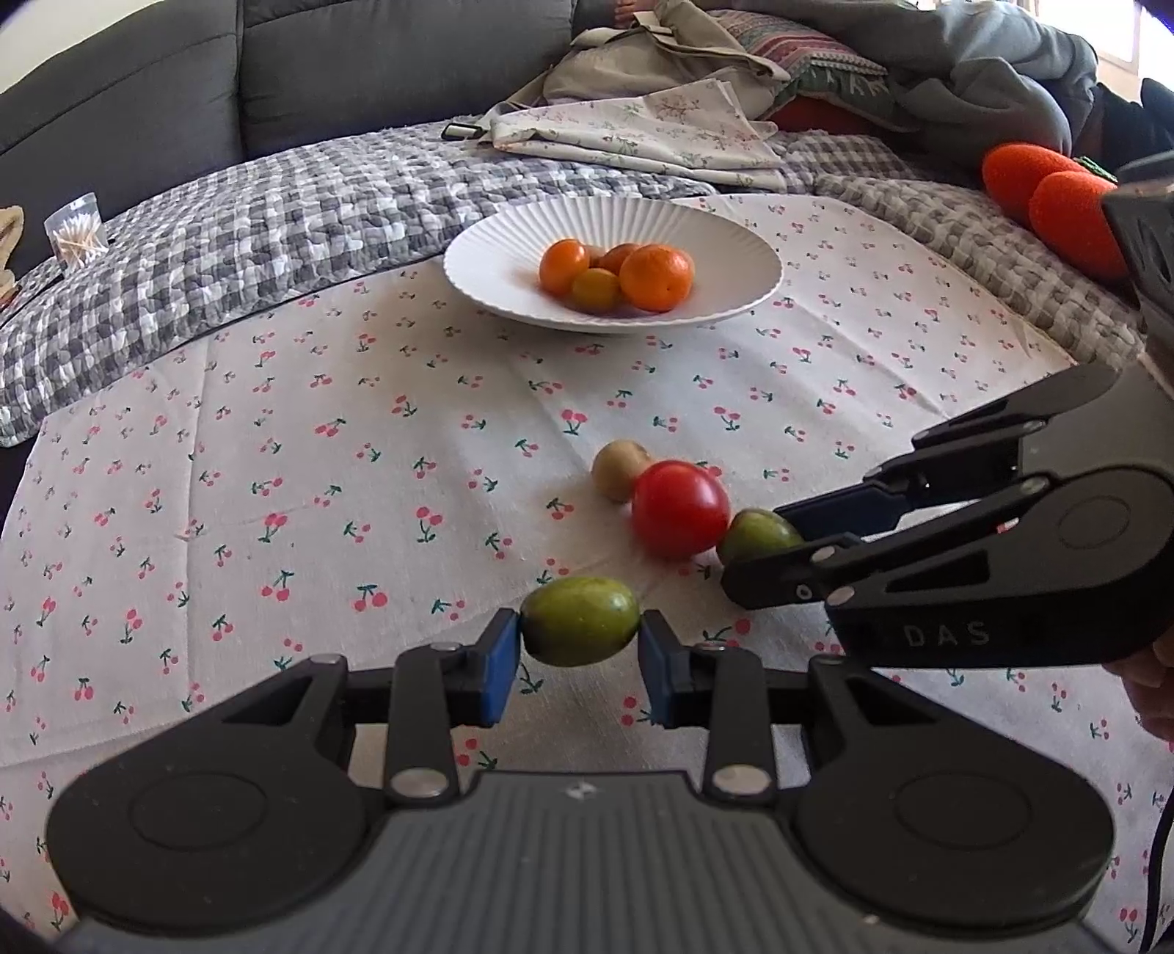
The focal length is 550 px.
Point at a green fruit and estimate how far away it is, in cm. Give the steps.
Pixel: (580, 621)
Opposite edges: (577, 577), (586, 665)
Size in the image = √((586 − 577)² + (665 − 577)²) = 88 px
True size ≈ 2.4 cm
Distance from the camera = focal length × true size / size in the image = 550 × 2.4 / 88 = 15.0 cm
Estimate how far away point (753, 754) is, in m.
0.066
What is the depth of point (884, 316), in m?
0.344
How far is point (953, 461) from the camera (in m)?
0.147
